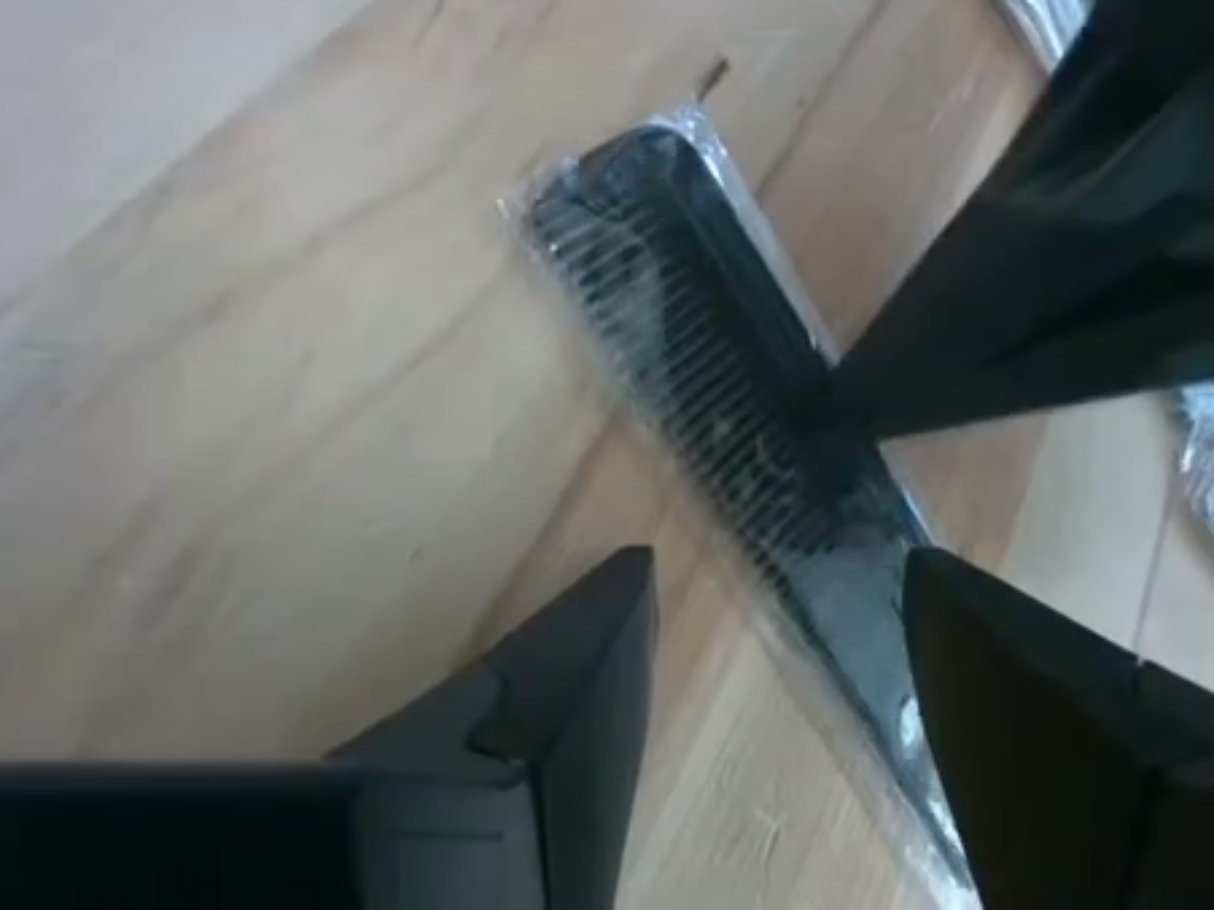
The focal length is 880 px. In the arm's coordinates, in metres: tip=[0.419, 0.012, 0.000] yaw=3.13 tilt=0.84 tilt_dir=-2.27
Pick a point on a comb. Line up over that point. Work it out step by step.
Comb: pixel (709, 413)
Spot straight below the gripper: (727, 594)
Offset right in the picture ≈ -0.003 m
Offset up in the picture ≈ 0.025 m
Picture right, in the arm's axes = (cos(yaw), sin(yaw)) = (cos(3.13), sin(3.13)) = (-1.000, 0.012)
Picture up, in the arm's axes = (-sin(yaw), cos(yaw)) = (-0.012, -1.000)
Move = offset right · picture right + offset up · picture up = -0.003 · (-1.000, 0.012) + 0.025 · (-0.012, -1.000) = (0.003, -0.025) m
New position = tip + move = (0.419, 0.012) + (0.003, -0.025) = (0.422, -0.013) m
Length of the move = √(0.003² + (-0.025)²) = 0.025 m
Lined up before moving (within 0.02 m)? 0.025 ≥ 0.02, so no
